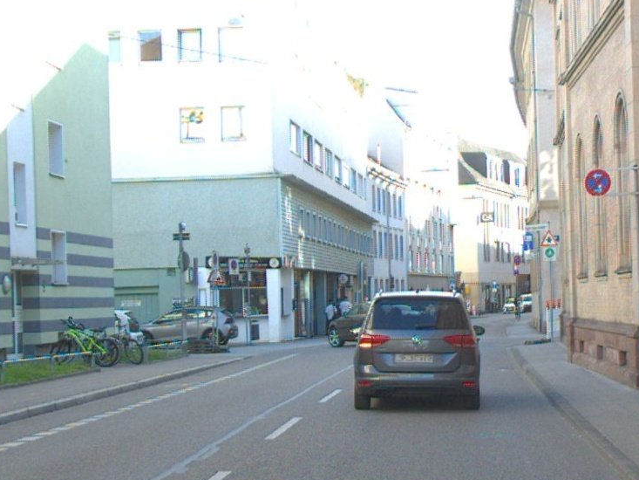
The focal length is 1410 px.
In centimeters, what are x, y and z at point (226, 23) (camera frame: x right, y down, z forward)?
(-366, -820, 5693)

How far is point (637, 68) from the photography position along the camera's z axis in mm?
21353

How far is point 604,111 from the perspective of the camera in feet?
83.2

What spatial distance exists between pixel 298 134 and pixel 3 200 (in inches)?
1230

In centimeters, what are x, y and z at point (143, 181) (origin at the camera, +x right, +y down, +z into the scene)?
(-697, -222, 5706)

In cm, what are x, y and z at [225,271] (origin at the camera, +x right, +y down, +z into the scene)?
(-374, 122, 5701)

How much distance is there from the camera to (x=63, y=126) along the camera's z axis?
126 feet

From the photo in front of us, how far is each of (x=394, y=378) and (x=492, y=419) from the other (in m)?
1.64

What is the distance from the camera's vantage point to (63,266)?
38.4 metres

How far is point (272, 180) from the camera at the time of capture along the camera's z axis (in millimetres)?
56474

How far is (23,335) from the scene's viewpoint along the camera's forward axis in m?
36.0

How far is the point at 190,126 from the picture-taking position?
196 ft

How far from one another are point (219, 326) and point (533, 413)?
29284mm

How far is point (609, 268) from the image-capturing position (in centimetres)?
2527

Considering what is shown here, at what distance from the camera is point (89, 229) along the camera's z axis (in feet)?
133
